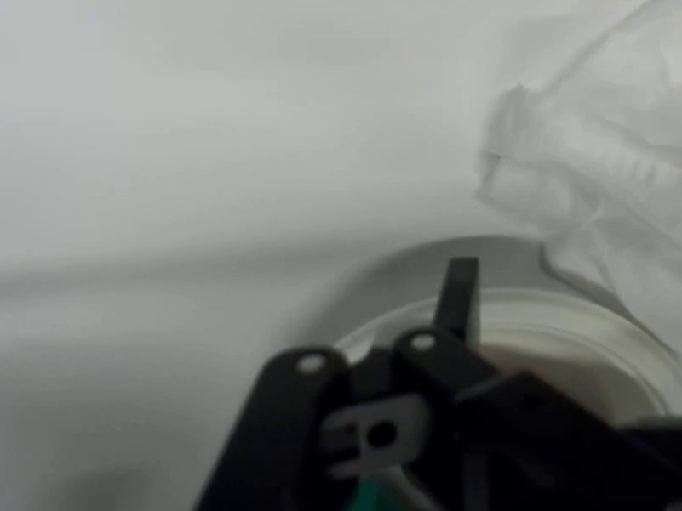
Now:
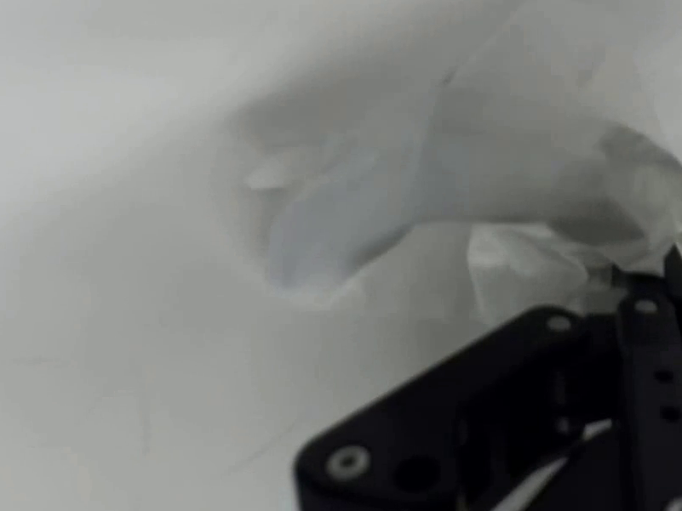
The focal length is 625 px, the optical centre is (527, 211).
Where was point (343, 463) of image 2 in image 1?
on the gripper
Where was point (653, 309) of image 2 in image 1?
on the gripper
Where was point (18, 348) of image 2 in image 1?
out of view
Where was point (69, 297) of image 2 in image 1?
out of view
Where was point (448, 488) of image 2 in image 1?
on the gripper
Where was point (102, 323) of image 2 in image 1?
out of view
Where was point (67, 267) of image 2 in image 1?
out of view
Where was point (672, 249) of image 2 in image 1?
on the gripper
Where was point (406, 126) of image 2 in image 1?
out of view
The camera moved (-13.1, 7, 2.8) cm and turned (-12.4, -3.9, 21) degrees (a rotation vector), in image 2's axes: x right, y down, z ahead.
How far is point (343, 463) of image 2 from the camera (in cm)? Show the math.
Match in image 1: it moves with the camera, so can't triangulate
Depth ~ 8.5 cm
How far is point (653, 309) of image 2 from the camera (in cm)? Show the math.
Match in image 1: it moves with the camera, so can't triangulate
Depth ~ 12.7 cm
